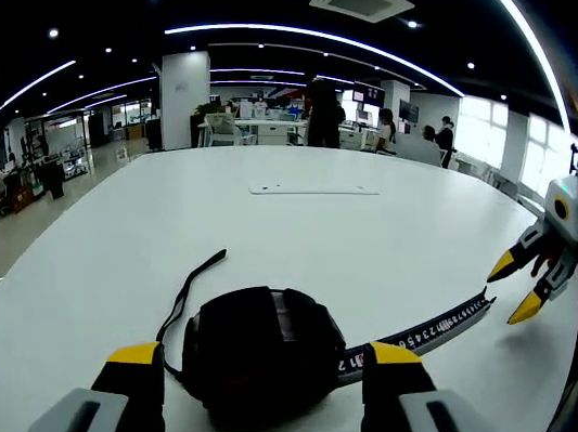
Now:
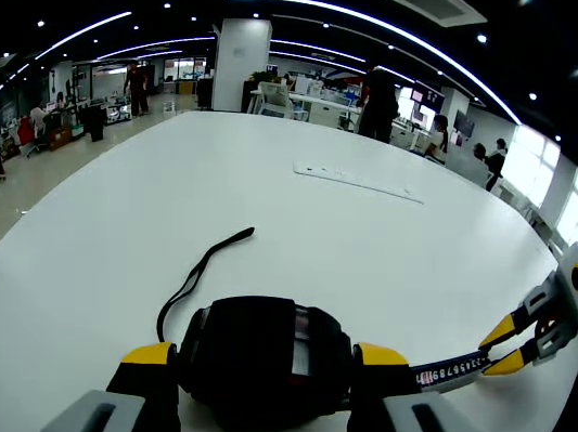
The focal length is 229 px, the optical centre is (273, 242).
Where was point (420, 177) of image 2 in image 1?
[374, 171]
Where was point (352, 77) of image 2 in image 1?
[294, 92]
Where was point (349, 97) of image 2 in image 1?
[293, 112]
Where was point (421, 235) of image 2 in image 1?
[384, 223]
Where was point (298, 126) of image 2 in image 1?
[249, 150]
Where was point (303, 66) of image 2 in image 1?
[244, 91]
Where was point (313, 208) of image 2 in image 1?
[277, 221]
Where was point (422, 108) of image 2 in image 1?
[365, 107]
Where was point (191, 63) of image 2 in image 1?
[137, 106]
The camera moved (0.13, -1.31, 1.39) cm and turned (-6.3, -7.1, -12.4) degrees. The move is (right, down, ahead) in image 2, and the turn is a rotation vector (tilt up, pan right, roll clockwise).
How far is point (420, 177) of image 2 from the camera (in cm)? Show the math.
Same point in image 1: (374, 171)
Lens distortion: too large to triangulate
Depth ≈ 58.5 cm
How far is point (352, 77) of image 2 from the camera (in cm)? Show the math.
Same point in image 1: (294, 92)
Lens distortion: too large to triangulate
Depth ≈ 475.2 cm
